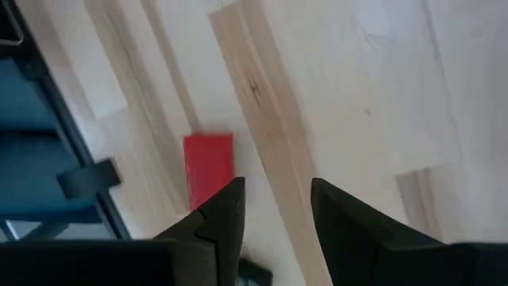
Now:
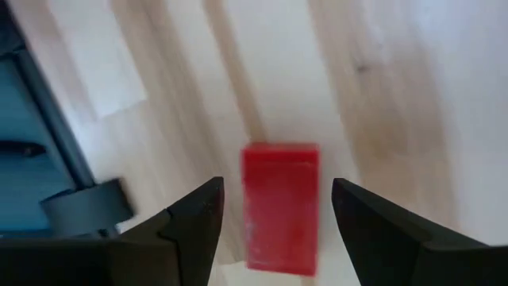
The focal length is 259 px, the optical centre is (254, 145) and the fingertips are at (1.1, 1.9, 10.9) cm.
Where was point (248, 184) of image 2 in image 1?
[187, 157]
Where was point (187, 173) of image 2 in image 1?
[154, 154]
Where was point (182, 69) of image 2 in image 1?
[148, 88]
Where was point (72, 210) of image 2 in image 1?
[78, 180]
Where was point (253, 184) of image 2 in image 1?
[190, 157]
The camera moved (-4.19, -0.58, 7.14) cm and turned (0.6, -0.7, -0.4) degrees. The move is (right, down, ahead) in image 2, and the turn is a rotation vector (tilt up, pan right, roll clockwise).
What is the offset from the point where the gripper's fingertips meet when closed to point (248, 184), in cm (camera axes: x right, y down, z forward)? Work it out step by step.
In image 1: (187, 157)
Lens distortion: small
Without the rotation = (187, 157) rotated by (-0.6, 0.7, 0.4) degrees = (190, 159)
Disparity in x = 190 - 248 = -58 px
Pixels from centre = 190 - 254 = -64 px
Depth = (focal length * move right - pixels from centre * move ahead) / disparity = (259 * (-4.19) - (-64) * 7.14) / (-58) = (-1085.21 - (-456.96)) / (-58) = -628.25 / (-58) = 10.8 cm
Right of the camera = (x - centre x) * depth / focal length = (248 - 254) * 10.8 / 259 = -0.3 cm
Down from the camera = (y - centre y) * depth / focal length = (184 - 145) * 10.8 / 259 = 1.6 cm
Offset = (right, down, depth) - fingertips = (-0.3, 1.6, 10.8) - (1.1, 1.9, 10.9) = (-1.4, -0.3, -0.1) cm
Would closing now pinch that exact spot? yes
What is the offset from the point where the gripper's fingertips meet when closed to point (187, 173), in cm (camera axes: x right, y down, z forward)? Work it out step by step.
In image 1: (154, 154)
Lens distortion: small
Without the rotation = (154, 154) rotated by (-0.6, 0.7, 0.4) degrees = (158, 156)
Disparity in x = 158 - 187 = -29 px
Pixels from centre = 158 - 254 = -96 px
Depth = (focal length * move right - pixels from centre * move ahead) / disparity = (259 * (-4.19) - (-96) * 7.14) / (-29) = (-1085.21 - (-685.44)) / (-29) = -399.77 / (-29) = 13.8 cm
Right of the camera = (x - centre x) * depth / focal length = (187 - 254) * 13.8 / 259 = -3.6 cm
Down from the camera = (y - centre y) * depth / focal length = (173 - 145) * 13.8 / 259 = 1.5 cm
Offset = (right, down, depth) - fingertips = (-3.6, 1.5, 13.8) - (1.1, 1.9, 10.9) = (-4.7, -0.4, 2.9) cm
Would closing now pinch that exact spot? no
